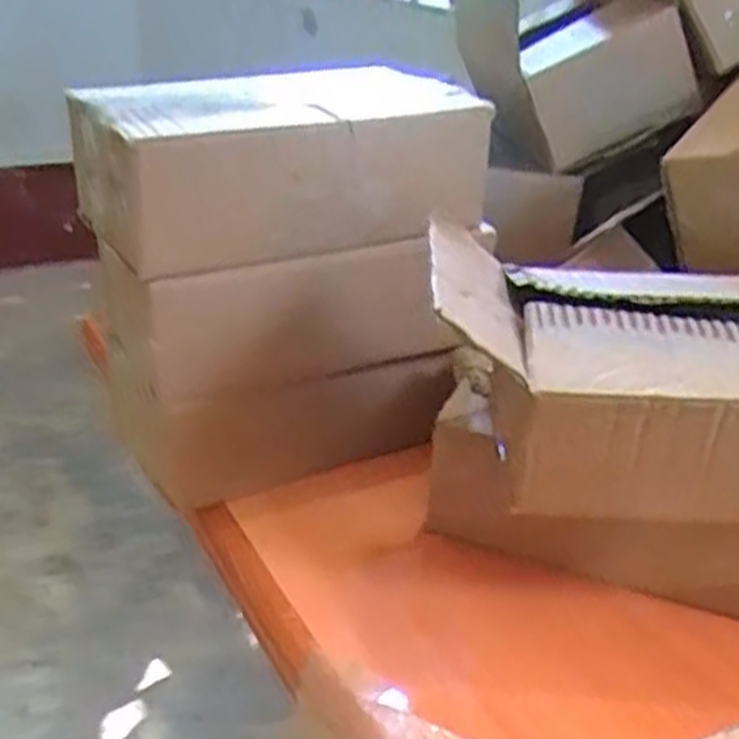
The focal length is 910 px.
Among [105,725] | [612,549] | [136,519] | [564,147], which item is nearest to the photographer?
[612,549]

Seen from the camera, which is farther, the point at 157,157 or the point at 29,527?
the point at 29,527

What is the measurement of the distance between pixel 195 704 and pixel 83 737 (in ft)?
0.513

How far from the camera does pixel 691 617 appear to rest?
18.20 inches

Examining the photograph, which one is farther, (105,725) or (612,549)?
(105,725)

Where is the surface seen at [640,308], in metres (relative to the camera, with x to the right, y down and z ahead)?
(0.125, -0.028, 0.426)

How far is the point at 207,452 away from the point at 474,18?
0.454 meters

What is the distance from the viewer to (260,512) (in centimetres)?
53.1

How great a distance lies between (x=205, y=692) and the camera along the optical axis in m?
1.279

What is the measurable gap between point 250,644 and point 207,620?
9.9cm

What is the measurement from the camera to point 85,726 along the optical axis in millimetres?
1242

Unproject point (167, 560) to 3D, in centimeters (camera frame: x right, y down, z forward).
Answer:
(-34.2, 32.3, 152.9)

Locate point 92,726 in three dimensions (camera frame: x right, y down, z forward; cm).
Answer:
(-38.3, 49.4, 124.3)

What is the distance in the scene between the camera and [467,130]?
0.502 m

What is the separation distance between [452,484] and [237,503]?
12.9 centimetres

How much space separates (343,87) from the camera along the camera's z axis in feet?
1.745

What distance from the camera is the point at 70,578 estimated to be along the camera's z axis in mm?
1510

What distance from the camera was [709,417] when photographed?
0.388 meters

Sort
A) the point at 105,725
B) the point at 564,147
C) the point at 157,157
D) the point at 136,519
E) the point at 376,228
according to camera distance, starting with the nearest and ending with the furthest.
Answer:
the point at 157,157
the point at 376,228
the point at 564,147
the point at 105,725
the point at 136,519

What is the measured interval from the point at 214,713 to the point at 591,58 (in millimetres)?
1009

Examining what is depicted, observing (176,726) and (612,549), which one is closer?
(612,549)

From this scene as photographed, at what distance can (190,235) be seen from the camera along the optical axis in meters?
0.447

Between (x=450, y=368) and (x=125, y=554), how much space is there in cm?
113.0
